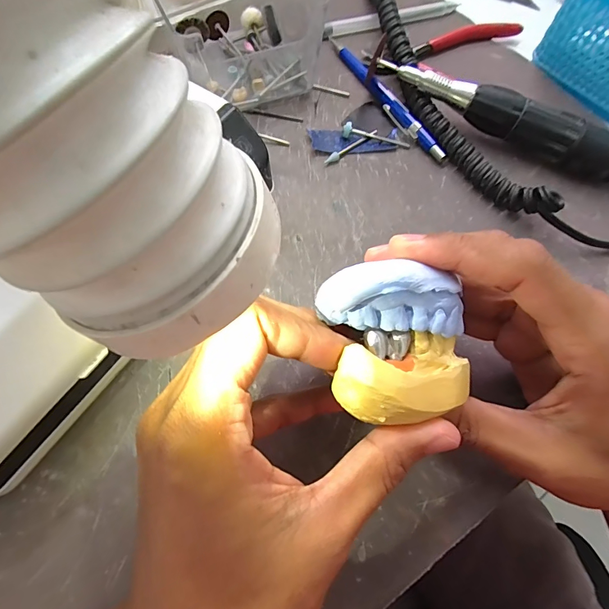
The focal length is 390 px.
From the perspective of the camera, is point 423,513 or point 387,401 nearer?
point 387,401

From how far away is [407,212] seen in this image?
9.76 inches

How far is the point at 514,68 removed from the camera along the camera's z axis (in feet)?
1.002

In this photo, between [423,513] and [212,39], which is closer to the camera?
[423,513]

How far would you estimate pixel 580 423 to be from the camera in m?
0.144

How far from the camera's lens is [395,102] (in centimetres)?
27.4

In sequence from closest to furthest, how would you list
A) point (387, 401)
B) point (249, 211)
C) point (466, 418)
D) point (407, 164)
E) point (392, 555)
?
point (249, 211) < point (387, 401) < point (466, 418) < point (392, 555) < point (407, 164)

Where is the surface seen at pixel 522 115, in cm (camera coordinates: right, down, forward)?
(13.8, -12.0, 24.7)

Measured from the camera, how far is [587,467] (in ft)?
0.468

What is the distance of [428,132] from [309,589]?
26.1cm

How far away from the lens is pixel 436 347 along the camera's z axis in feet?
0.461

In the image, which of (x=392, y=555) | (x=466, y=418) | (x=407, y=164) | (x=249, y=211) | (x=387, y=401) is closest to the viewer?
(x=249, y=211)

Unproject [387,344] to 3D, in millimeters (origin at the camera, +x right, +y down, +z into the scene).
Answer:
(29, 14, 136)

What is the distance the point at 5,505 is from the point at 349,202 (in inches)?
9.30

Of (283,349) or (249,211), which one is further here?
(283,349)

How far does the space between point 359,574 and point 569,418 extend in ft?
0.361

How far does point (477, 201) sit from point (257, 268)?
0.210 meters

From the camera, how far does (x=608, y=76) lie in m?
0.273

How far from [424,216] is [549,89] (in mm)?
165

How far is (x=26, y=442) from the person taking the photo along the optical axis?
0.151m

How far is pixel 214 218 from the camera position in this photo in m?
0.084

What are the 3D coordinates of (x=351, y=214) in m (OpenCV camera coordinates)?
(0.030, -0.057, 0.245)
